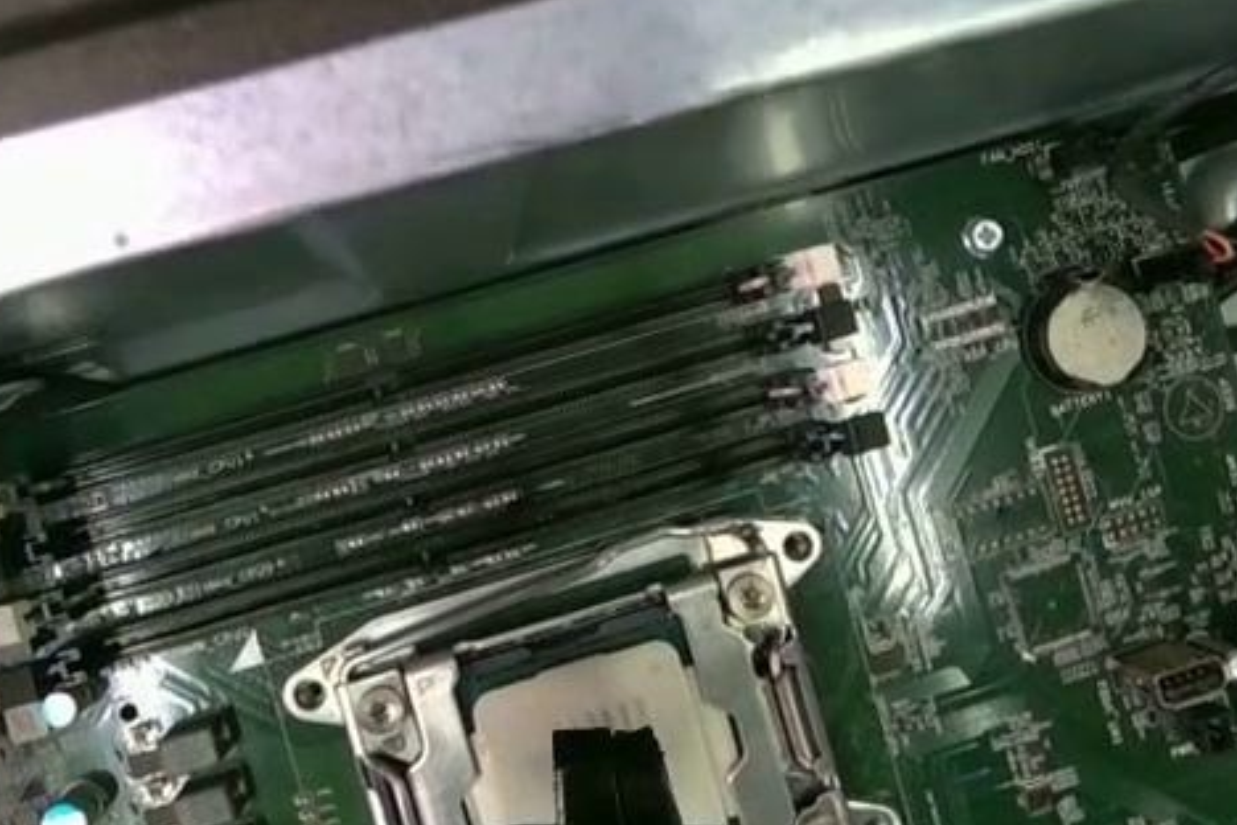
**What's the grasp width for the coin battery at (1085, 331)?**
0.024 m

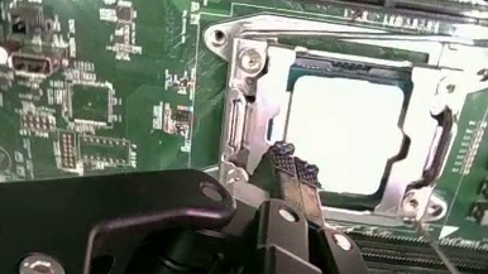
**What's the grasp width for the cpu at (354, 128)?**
0.041 m

